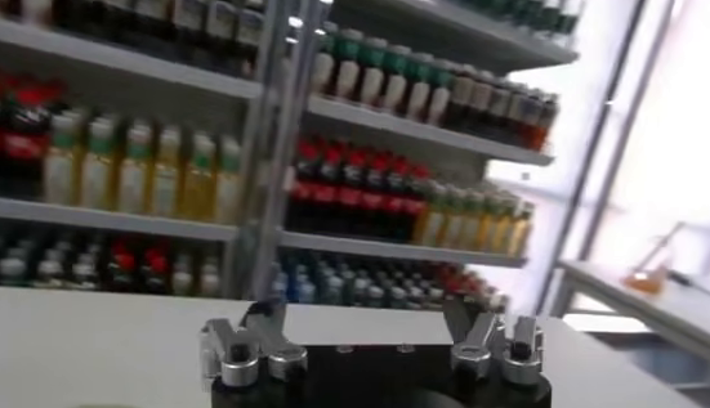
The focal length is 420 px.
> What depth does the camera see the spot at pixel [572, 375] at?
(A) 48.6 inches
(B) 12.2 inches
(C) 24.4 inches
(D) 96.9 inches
(C) 24.4 inches
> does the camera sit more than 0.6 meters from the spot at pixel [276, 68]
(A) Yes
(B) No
(A) Yes
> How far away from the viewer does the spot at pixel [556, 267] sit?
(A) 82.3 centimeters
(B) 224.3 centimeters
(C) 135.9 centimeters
(C) 135.9 centimeters
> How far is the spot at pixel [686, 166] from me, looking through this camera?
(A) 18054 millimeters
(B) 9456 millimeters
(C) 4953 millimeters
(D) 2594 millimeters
(D) 2594 millimeters
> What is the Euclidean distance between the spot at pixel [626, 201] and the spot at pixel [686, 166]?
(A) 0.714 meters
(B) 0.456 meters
(B) 0.456 meters
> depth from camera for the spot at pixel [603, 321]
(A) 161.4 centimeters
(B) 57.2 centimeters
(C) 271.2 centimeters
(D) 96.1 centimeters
(C) 271.2 centimeters
